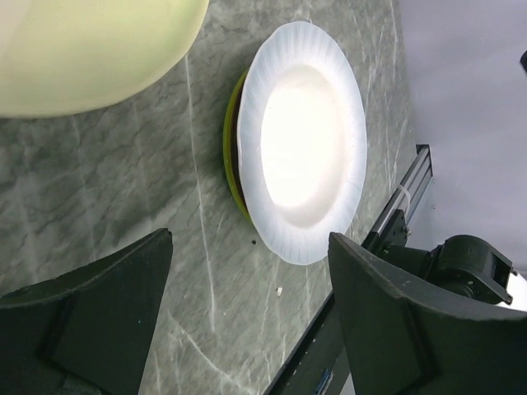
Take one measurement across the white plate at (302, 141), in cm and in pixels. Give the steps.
True size: about 17.6 cm
Edges: (294, 22), (309, 262)
Size in the image = sqrt((309 - 294)^2 + (262 - 22)^2) = 240 px
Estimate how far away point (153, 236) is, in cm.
13.1
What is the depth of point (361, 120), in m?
0.310
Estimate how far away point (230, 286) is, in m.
0.259
